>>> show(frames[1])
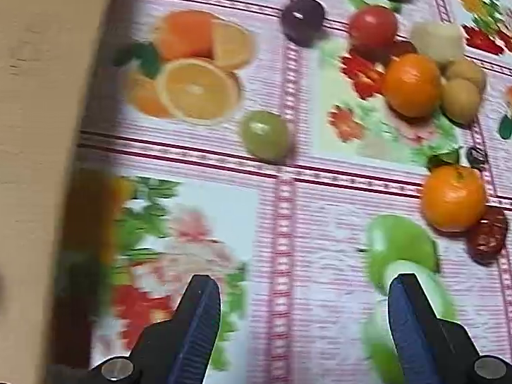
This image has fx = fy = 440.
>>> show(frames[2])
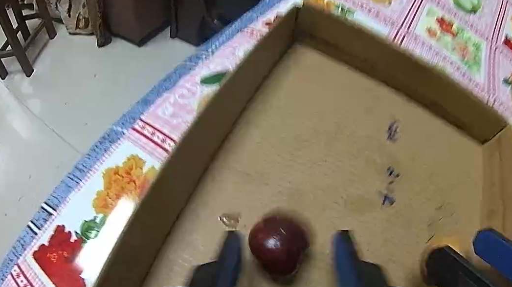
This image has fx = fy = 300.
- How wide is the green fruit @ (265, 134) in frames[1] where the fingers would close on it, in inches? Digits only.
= 1.0
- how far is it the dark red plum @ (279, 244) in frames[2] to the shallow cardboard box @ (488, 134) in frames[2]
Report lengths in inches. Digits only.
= 8.3
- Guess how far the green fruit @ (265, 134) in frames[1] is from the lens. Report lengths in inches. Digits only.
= 8.0
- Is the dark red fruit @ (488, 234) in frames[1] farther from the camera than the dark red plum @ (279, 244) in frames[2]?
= yes
